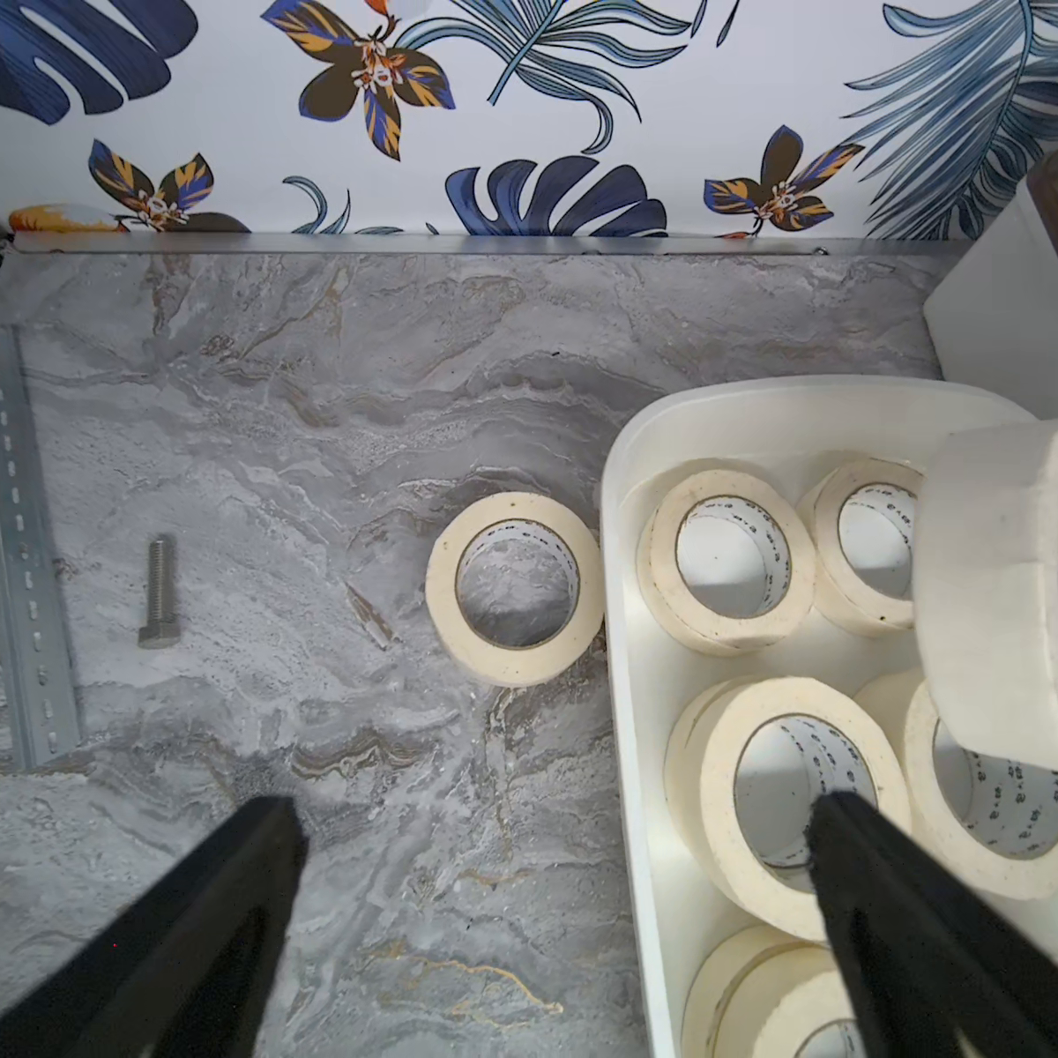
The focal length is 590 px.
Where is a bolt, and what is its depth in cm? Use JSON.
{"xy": [160, 633], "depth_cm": 35.8}
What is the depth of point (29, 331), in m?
0.444
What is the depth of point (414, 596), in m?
0.402
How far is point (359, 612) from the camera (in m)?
0.394
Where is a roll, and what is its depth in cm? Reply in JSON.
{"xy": [1012, 494], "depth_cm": 20.2}
